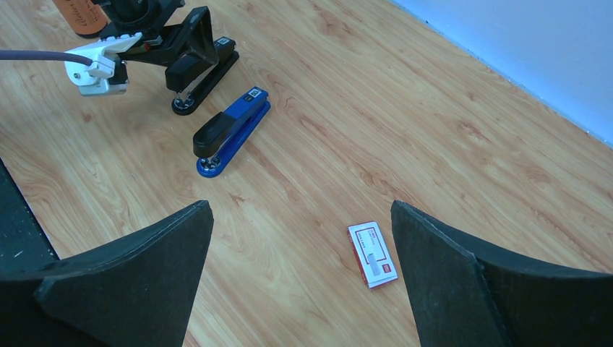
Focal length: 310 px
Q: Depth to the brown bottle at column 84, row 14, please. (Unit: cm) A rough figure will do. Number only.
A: 50
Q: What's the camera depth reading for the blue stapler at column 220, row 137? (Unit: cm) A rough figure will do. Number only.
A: 39
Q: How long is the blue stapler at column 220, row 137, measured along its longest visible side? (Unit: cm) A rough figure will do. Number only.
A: 15
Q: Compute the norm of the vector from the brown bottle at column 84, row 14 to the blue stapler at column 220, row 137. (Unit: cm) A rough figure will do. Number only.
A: 34
